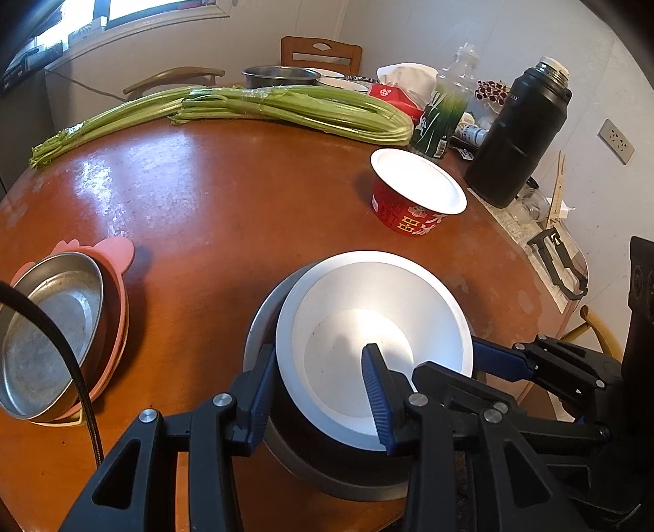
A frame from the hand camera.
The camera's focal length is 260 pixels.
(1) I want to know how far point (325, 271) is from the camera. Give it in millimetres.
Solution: 140 millimetres.
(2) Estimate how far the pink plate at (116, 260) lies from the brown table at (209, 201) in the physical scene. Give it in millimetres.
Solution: About 119 millimetres apart.
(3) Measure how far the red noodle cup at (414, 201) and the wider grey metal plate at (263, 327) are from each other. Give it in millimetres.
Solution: It's about 162 millimetres.
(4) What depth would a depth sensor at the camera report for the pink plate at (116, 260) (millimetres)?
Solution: Around 139 millimetres.
